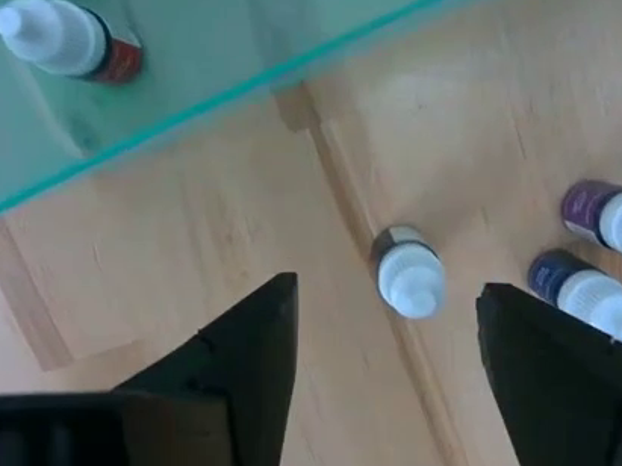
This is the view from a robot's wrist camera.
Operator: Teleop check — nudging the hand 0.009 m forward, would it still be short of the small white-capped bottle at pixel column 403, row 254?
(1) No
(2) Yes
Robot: (2) Yes
